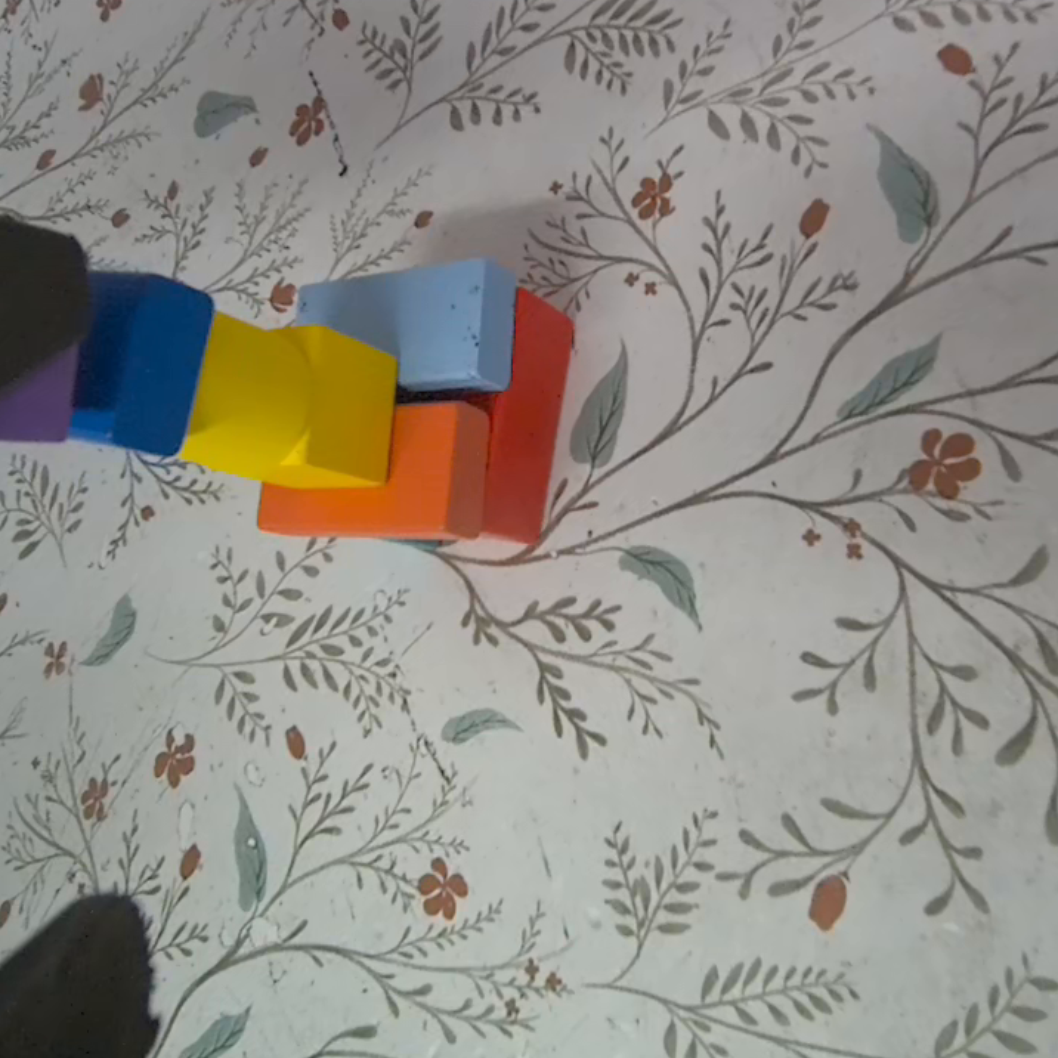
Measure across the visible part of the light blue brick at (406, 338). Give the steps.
True size ~ 2.9 cm
Opposite edges: (405, 269), (408, 390)
Size in pixels = sqrt((408 - 405)**2 + (390 - 269)**2) = 121 px
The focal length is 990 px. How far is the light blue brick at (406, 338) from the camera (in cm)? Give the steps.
Depth = focal length * true size / size in pixels = 990 * 2.9 / 121 = 23.7 cm
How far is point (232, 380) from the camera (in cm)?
19.8
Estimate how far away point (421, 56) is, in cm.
33.2
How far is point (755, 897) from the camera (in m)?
0.225
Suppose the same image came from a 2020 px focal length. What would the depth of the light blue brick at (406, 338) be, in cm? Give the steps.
Depth = focal length * true size / size in pixels = 2020 * 2.9 / 121 = 48.4 cm
